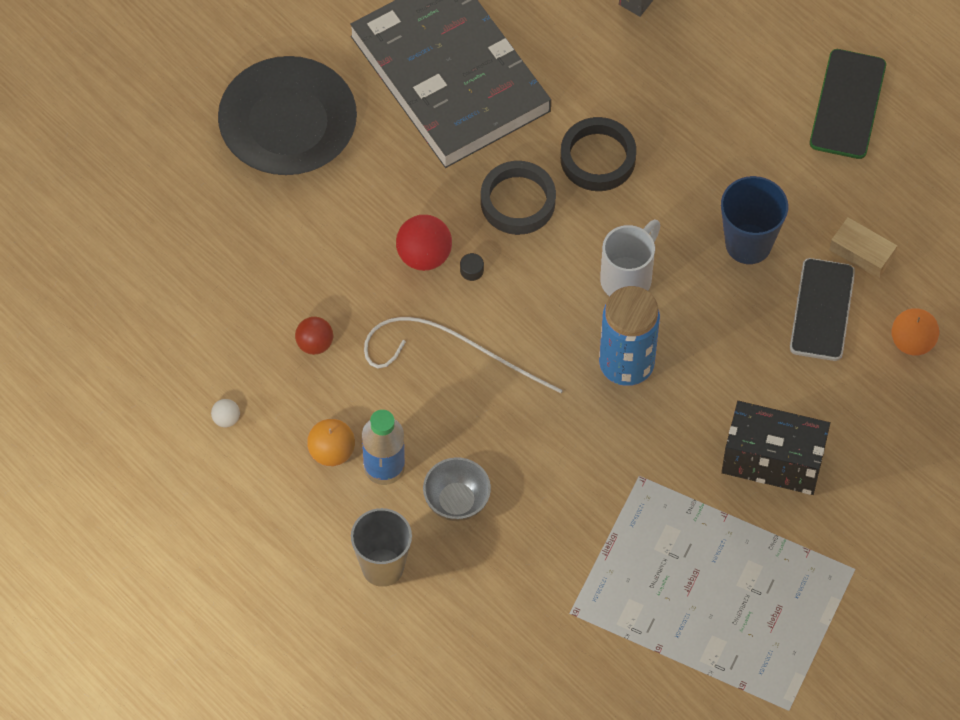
Measured from the camera, the ball seen at (314, 335) is 4.40m away.
The distance separating the bottle seen at (383, 448) and pixel (505, 644) is roughly 0.29m.
The bottle seen at (383, 448) sits 4.27m from the camera.
The depth at pixel (641, 520) is 4.34m.
